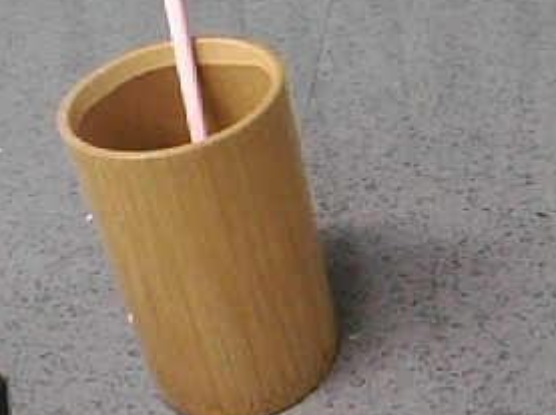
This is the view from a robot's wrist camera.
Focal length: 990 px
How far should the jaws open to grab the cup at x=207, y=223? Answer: Maybe 7.5 cm.
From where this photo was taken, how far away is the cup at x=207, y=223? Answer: 33.0 cm, roughly.
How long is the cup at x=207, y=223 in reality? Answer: Maybe 15.0 cm.
